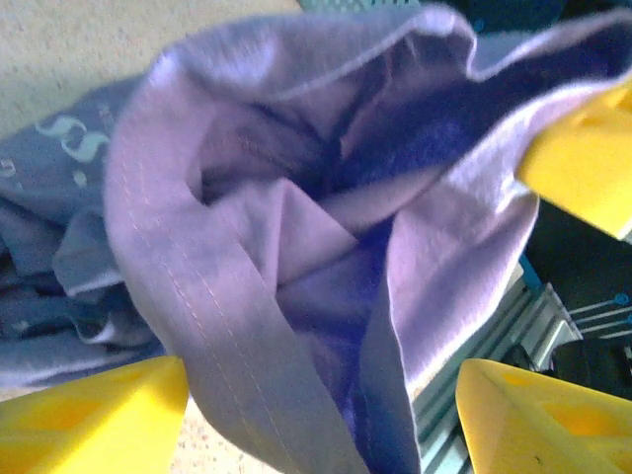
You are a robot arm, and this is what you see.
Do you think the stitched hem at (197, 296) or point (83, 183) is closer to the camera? the stitched hem at (197, 296)
